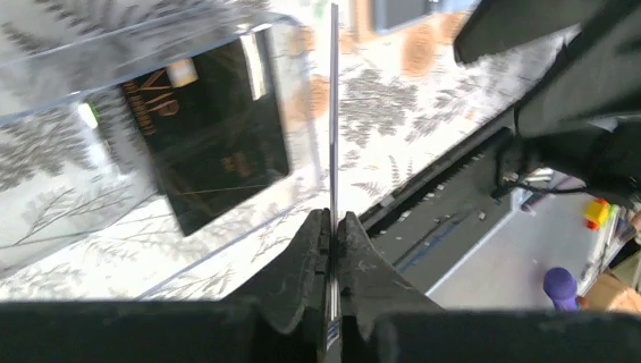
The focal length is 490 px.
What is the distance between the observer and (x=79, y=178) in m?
0.23

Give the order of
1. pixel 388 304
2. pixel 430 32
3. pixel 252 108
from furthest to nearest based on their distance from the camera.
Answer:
pixel 430 32 → pixel 252 108 → pixel 388 304

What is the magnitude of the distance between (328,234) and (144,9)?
0.16 metres

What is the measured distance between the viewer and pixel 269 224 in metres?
0.33

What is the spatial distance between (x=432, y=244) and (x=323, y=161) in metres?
0.20

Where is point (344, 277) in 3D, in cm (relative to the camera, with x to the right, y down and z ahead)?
(0.5, 1.8, 9.3)

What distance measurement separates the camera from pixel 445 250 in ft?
1.66

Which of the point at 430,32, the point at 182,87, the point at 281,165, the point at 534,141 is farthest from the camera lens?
the point at 534,141

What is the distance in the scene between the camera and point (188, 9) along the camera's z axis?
239 millimetres

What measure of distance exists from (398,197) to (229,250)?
16.7 cm

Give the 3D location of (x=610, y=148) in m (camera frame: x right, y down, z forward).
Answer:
(0.302, -0.035, 0.491)

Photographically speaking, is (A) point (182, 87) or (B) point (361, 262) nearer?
(B) point (361, 262)

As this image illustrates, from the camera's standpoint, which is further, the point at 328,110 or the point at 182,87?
the point at 328,110

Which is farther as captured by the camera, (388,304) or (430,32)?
(430,32)

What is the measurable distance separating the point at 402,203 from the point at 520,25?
0.26m

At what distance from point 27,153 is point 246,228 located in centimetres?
13.7

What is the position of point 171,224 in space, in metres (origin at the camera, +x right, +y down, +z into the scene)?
(-0.083, 0.024, 0.278)

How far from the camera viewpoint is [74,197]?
237mm

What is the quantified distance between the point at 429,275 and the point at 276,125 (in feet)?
1.03

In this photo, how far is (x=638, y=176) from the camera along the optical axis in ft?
1.51

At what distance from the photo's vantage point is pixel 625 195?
47.7 centimetres

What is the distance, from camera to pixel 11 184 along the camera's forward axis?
0.709 ft

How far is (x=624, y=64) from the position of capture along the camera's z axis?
13.7cm
